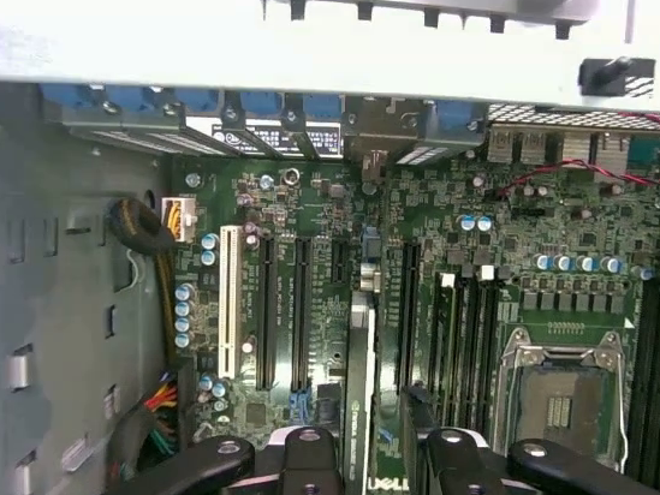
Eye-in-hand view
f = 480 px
> Do you think the spot at pixel column 19, row 274 or the spot at pixel column 455, row 479 is closer to the camera?
spot at pixel column 455, row 479
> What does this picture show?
It shows the inside of an open desktop computer from above, with a green motherboard, expansion slots, an upright graphics card, cables and a metal-framed processor socket, and black gripper fingers along the bottom edge.
> Distance from camera: which is greater, the blue-latched bracket openings at column 267, row 109 or the empty processor socket at column 563, row 395?
empty processor socket
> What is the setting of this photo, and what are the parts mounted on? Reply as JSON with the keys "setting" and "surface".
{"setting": "inside an open computer case", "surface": "green circuit board"}
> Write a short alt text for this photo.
A robot gripper's black fingers reach into an open computer case with a green circuit board.
> Could you check if the motherboard at column 543, row 269 is closer to the camera than 10cm?
No.
